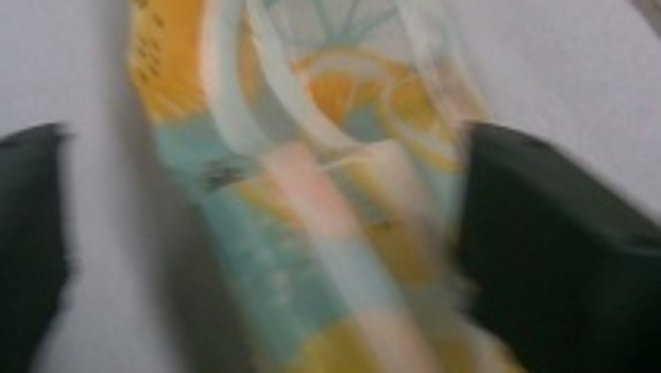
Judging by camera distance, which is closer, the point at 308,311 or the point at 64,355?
the point at 308,311

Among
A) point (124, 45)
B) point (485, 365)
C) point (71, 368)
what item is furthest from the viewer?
point (124, 45)

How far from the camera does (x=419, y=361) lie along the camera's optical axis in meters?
0.091

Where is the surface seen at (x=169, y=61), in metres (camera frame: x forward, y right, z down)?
(0.121, -0.029, -0.023)

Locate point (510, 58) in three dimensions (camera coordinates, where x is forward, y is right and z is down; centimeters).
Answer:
(14.9, 3.6, -2.7)

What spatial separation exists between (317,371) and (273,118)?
60mm

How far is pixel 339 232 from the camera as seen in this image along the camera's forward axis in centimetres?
9.6

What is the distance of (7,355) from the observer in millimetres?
66

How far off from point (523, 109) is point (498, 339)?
0.068 m

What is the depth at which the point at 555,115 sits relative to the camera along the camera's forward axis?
14.5 centimetres

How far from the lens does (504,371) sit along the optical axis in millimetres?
101

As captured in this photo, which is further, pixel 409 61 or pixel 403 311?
pixel 409 61

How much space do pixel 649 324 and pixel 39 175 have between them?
0.215ft

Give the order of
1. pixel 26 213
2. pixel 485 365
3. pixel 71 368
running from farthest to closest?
pixel 71 368, pixel 485 365, pixel 26 213

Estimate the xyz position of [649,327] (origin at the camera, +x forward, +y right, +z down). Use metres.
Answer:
(0.072, 0.029, 0.013)

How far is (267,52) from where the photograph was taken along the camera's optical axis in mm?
139

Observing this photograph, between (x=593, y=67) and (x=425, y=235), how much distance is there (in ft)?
0.214

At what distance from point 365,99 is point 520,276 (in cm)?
5.5

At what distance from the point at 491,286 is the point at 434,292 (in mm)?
10

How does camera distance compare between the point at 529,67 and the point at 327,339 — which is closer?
the point at 327,339

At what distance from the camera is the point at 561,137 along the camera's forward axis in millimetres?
143

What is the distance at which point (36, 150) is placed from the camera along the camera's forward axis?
82 millimetres

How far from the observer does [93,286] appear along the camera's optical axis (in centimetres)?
12.1
